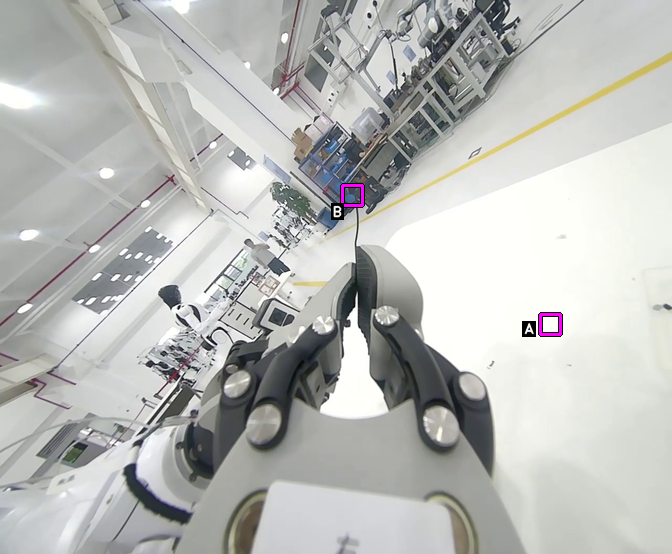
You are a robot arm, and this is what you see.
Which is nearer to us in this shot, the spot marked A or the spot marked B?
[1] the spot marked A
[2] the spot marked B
1
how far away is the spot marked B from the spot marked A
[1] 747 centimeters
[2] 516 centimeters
2
